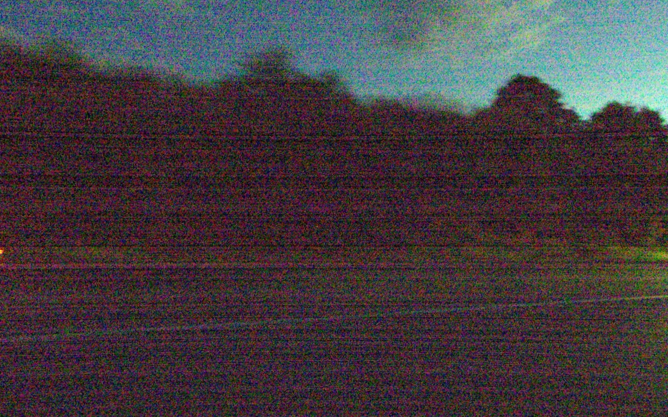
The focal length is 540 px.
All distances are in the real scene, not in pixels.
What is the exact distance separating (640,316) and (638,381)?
564 cm

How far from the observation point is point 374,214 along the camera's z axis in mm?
38999

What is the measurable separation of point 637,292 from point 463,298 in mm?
6729

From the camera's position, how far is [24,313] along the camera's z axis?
27.1 ft

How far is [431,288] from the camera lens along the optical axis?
41.0 feet

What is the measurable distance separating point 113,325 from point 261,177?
29974mm

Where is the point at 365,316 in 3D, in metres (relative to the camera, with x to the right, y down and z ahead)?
(0.60, 1.95, 9.97)

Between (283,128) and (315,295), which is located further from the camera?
(283,128)

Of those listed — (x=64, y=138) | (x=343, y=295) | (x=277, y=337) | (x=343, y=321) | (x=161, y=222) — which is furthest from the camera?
(x=161, y=222)

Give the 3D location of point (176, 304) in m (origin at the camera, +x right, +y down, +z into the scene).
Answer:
(-2.79, 1.64, 9.48)

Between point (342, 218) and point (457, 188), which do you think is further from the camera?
point (457, 188)

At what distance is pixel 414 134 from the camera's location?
38405 mm

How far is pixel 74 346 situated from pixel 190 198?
93.8 ft

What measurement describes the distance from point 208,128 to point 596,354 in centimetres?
2840

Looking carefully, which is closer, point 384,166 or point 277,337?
point 277,337

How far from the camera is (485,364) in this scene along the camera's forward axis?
633cm

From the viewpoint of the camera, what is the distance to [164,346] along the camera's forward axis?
710cm

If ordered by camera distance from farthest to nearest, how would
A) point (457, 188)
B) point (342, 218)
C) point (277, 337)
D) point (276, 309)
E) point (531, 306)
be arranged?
point (457, 188)
point (342, 218)
point (531, 306)
point (276, 309)
point (277, 337)

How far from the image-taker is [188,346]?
7.07 m

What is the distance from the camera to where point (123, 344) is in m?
7.14

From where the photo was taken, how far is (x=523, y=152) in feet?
163

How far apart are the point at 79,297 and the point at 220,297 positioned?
2.37m

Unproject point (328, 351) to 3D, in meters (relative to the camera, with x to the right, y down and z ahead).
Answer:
(-0.07, 1.81, 6.96)
